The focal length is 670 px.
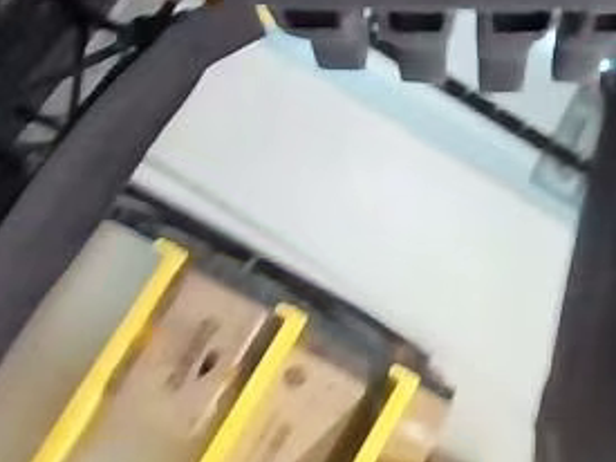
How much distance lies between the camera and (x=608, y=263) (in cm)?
6.6

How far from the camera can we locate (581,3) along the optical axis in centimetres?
6.8

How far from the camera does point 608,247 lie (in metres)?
0.066

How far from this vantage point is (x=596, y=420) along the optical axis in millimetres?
68

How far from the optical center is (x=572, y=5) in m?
0.071

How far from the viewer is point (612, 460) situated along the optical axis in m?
0.066

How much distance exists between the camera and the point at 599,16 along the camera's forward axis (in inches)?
3.41
